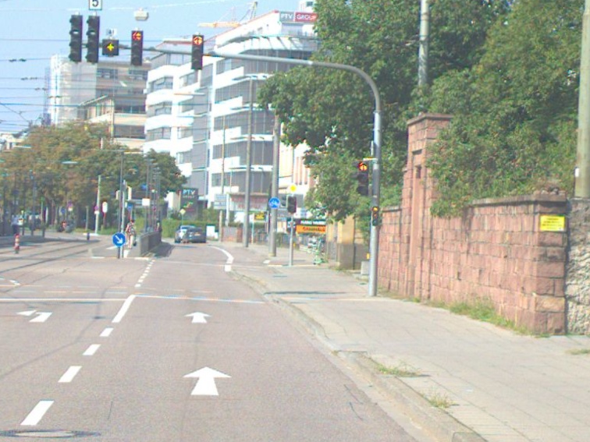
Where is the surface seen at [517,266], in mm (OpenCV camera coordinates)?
(3524, 730, 42480)

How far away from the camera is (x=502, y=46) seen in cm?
7438

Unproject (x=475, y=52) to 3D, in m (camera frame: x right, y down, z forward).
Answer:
(4.96, -4.59, 73.67)

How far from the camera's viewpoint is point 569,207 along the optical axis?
37285mm

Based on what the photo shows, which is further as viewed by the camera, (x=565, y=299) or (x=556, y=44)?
(x=556, y=44)

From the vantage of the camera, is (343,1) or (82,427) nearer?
(82,427)

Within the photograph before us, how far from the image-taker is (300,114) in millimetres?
74772

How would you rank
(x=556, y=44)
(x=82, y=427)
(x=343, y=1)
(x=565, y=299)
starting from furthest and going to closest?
(x=343, y=1)
(x=556, y=44)
(x=565, y=299)
(x=82, y=427)

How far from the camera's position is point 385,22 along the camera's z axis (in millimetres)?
70678

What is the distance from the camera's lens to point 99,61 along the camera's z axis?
61160 mm

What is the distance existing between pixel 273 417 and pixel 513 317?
2062 cm

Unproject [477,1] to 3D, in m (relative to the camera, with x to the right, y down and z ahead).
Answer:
(4.81, -5.76, 70.74)

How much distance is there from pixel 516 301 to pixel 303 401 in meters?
18.7

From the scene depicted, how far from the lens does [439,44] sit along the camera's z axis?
71.3 metres

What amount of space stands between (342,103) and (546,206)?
34.0 meters

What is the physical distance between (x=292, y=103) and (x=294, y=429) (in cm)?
5499

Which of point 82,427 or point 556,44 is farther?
point 556,44

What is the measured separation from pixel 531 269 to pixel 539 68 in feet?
67.4

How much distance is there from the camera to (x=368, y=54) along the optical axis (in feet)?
231

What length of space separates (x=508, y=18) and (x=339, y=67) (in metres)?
10.7

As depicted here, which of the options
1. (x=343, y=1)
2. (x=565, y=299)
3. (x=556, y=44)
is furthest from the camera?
(x=343, y=1)

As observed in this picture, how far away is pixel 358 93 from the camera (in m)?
72.1

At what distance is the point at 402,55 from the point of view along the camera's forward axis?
7181 centimetres
